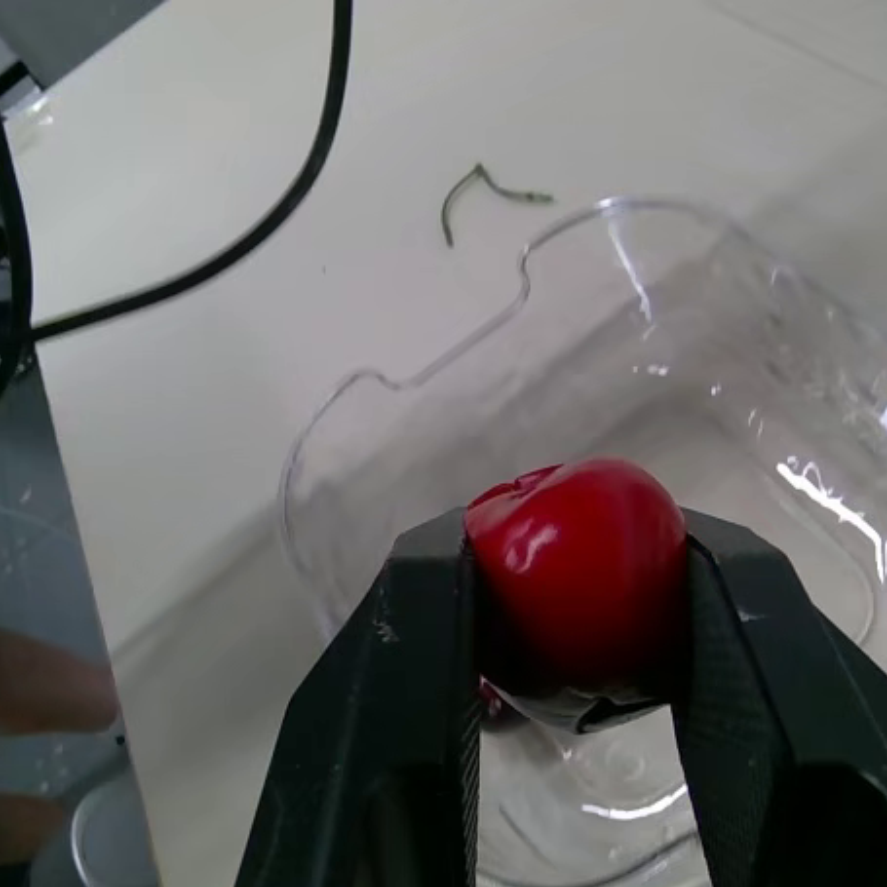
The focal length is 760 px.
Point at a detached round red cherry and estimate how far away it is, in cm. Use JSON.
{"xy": [578, 540], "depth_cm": 7.6}
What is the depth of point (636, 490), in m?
0.081
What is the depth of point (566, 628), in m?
0.076
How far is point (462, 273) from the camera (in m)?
0.327
